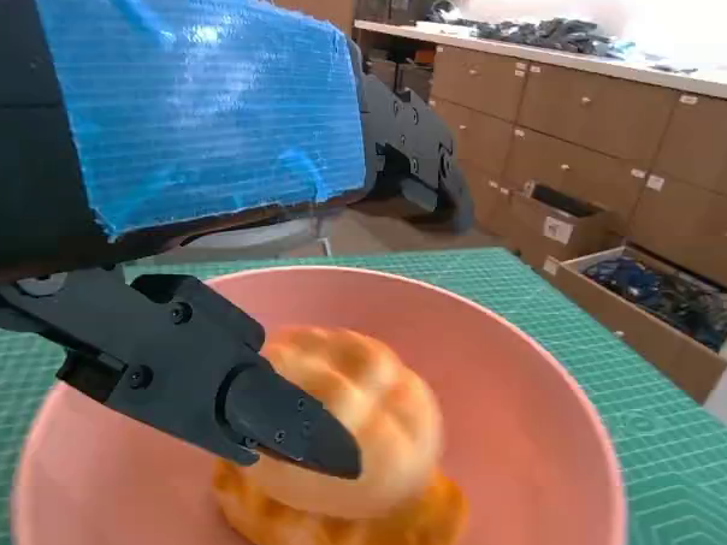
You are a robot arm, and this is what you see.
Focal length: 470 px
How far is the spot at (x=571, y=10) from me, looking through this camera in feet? About 6.9ft.
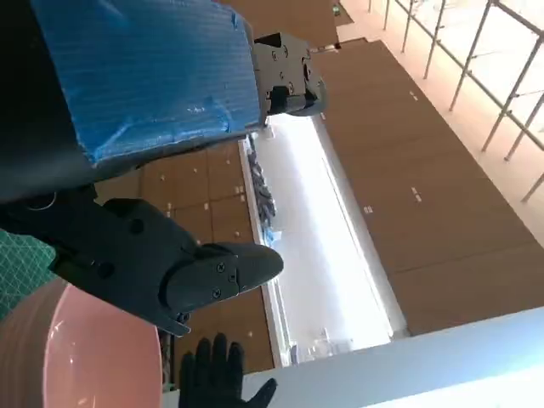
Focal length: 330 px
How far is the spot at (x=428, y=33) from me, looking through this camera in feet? About 11.3ft.
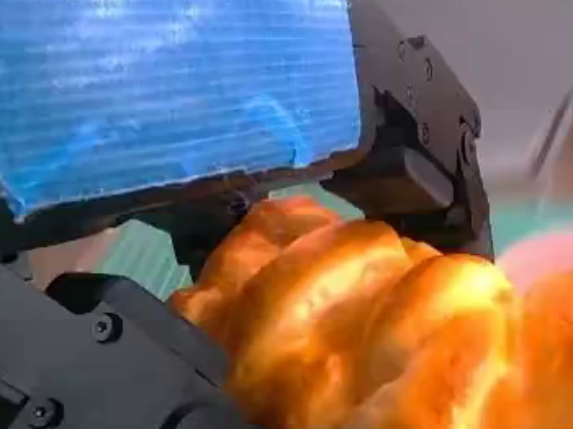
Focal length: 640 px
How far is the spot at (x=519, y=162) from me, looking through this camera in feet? About 3.8ft.
